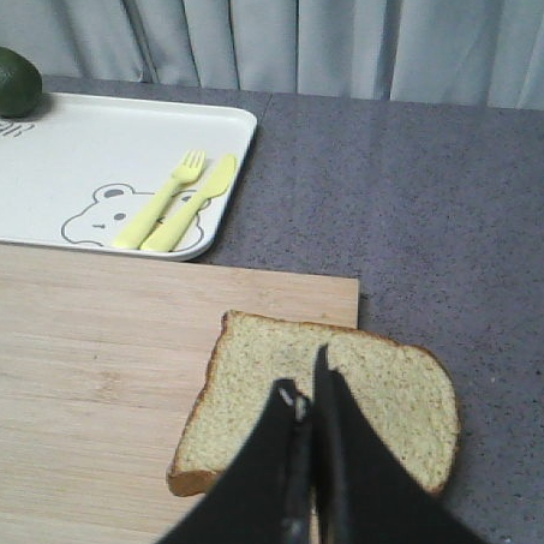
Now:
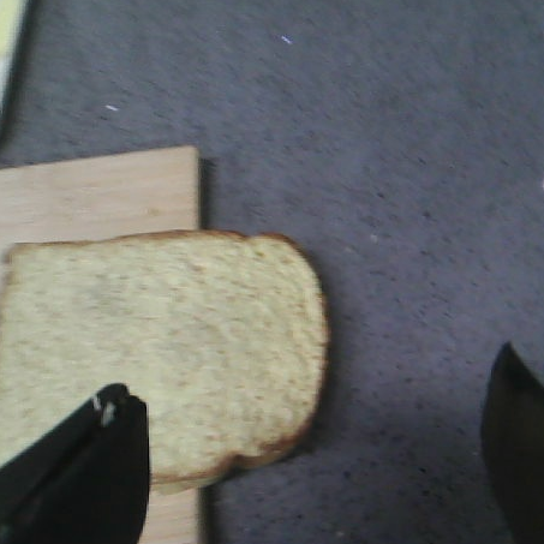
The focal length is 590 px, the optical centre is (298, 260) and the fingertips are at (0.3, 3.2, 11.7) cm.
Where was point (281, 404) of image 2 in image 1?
[420, 467]
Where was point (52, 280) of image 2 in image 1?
[254, 339]
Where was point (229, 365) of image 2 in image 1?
[382, 428]
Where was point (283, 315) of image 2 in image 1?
[425, 405]
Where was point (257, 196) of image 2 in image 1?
[399, 327]
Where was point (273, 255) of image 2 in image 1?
[419, 361]
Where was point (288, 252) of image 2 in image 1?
[431, 362]
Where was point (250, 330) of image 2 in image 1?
[399, 409]
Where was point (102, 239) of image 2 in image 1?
[294, 321]
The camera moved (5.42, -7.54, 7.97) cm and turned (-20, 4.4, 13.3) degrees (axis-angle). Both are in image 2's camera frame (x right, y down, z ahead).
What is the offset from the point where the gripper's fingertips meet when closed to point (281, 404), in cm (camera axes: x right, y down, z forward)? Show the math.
In image 1: (420, 467)
Lens distortion: small
Corrected for the turn = (420, 467) rotated by (20, -4.4, -13.3) degrees = (387, 228)
Shift in y = 228 − 404 = -176 px
Pixels from centre = 228 − 260 = -32 px
Depth = (focal length × move down − pixels from centre × move ahead) ÷ shift = (590 × (-7.54) − (-32) × 7.97) ÷ (-176) = (-4448.6 − (-255.04)) ÷ (-176) = -4193.56 ÷ (-176) = 23.8 cm
Right of the camera = (x − centre x) × depth ÷ focal length = (281 − 298) × 23.8 ÷ 590 = -0.7 cm
Down from the camera = (y − centre y) × depth ÷ focal length = (404 − 260) × 23.8 ÷ 590 = 5.8 cm
Offset = (right, down, depth) − fingertips = (-0.7, 5.8, 23.8) − (0.3, 3.2, 11.7) = (-1.0, 2.6, 12.1) cm
Between the fingers? no
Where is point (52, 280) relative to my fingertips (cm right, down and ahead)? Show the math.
In image 1: (254, 339)
Lens distortion: small
Corrected for the turn = (254, 339) rotated by (20, -4.4, -13.3) degrees = (203, 146)
Shift in x = 203 − 52 = 151 px
Pixels from centre = 203 − 298 = -95 px
Depth = (focal length × move right − pixels from centre × move ahead) ÷ shift = (590 × 5.42 − (-95) × 7.97) ÷ 151 = (3197.8 − (-757.15)) ÷ 151 = 3954.95 ÷ 151 = 26.2 cm
Right of the camera = (x − centre x) × depth ÷ focal length = (52 − 298) × 26.2 ÷ 590 = -10.9 cm
Down from the camera = (y − centre y) × depth ÷ focal length = (280 − 260) × 26.2 ÷ 590 = 0.9 cm
Offset = (right, down, depth) − fingertips = (-10.9, 0.9, 26.2) − (0.3, 3.2, 11.7) = (-11.2, -2.3, 14.5) cm
Between the fingers? no
